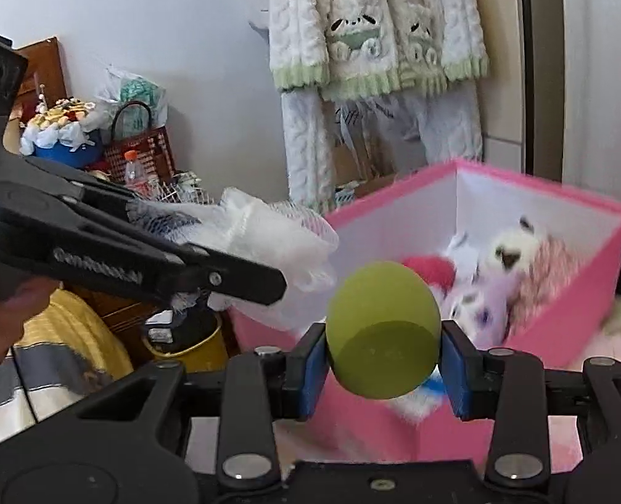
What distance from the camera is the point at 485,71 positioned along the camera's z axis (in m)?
1.03

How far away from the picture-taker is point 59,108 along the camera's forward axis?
112.0 cm

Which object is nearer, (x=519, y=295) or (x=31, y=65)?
(x=519, y=295)

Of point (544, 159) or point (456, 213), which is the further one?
point (544, 159)

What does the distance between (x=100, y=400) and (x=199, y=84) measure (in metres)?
1.52

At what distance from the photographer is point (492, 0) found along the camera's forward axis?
40.20 inches

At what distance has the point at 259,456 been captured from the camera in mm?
63

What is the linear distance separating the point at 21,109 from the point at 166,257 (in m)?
1.34

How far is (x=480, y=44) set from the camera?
1.01 m

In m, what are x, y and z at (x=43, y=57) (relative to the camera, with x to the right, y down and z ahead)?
(-0.832, -0.561, 1.128)

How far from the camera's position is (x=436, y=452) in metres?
0.22

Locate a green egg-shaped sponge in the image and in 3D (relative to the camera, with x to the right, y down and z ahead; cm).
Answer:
(384, 336), at (2.0, 2.3, 12.4)

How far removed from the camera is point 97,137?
1196 mm

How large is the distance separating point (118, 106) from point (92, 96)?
0.14m

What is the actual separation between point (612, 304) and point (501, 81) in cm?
94.2

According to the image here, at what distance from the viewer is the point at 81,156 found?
1.16 metres

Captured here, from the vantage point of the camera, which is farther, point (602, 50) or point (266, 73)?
point (266, 73)

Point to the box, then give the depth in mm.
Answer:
(498, 324), 345 mm

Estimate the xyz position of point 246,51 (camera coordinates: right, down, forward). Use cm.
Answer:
(-23.8, -68.2, 146.7)
